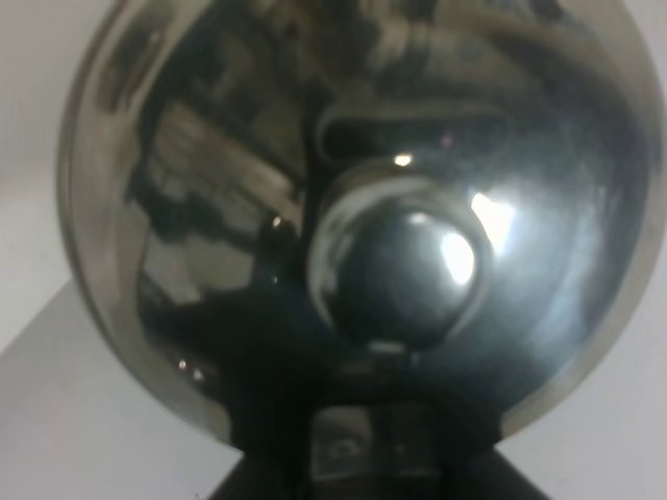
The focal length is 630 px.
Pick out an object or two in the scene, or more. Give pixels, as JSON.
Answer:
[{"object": "teapot", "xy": [354, 229]}]

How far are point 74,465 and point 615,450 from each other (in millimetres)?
265

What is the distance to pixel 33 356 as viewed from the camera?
0.33m

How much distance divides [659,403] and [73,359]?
283 mm

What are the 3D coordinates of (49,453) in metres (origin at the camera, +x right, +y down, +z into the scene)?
(-0.148, 0.105, 0.332)

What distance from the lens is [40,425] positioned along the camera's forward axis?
0.33m

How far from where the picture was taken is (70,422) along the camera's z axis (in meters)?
0.33

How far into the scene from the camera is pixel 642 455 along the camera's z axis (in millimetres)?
279

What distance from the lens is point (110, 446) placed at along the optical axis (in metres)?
0.33

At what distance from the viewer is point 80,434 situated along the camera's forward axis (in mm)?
331

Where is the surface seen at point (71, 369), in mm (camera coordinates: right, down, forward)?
(-136, 60, 330)

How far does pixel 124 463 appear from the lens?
0.33 meters

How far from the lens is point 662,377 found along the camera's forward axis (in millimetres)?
277
